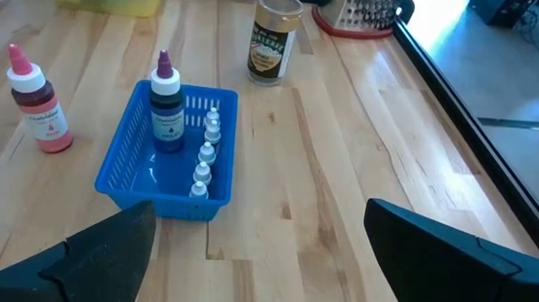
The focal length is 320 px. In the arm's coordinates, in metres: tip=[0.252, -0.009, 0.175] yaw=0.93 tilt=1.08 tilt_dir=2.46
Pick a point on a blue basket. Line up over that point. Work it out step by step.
Blue basket: pixel (144, 174)
Spot straight below the gripper: below the image
Error right in the image ~ -0.099 m
Error up in the image ~ 0.159 m
Image right, in the arm's axes = (cos(yaw), sin(yaw)) = (cos(0.93), sin(0.93)) = (0.598, 0.802)
Image up, in the arm's axes = (-sin(yaw), cos(yaw)) = (-0.802, 0.598)
Move = error right * image right + error up * image up = -0.099 * (0.598, 0.802) + 0.159 * (-0.802, 0.598) = (-0.187, 0.016) m
Target = tip + move = (0.252, -0.009) + (-0.187, 0.016) = (0.065, 0.007) m
Length of the move = sqrt((-0.187)**2 + 0.016**2) = 0.188 m
Lined up already (within 0.02 m)? 0.188 >= 0.02, so no
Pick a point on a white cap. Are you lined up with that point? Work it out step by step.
White cap: pixel (202, 175)
Spot straight below the gripper: below the image
Error right in the image ~ -0.034 m
Error up in the image ~ 0.131 m
Image right, in the arm's axes = (cos(yaw), sin(yaw)) = (cos(0.93), sin(0.93)) = (0.598, 0.802)
Image up, in the arm's axes = (-sin(yaw), cos(yaw)) = (-0.802, 0.598)
Move = error right * image right + error up * image up = -0.034 * (0.598, 0.802) + 0.131 * (-0.802, 0.598) = (-0.125, 0.051) m
Target = tip + move = (0.252, -0.009) + (-0.125, 0.051) = (0.127, 0.042) m
Length of the move = sqrt((-0.125)**2 + 0.051**2) = 0.135 m
Lined up (within 0.02 m)? 0.135 >= 0.02, so no
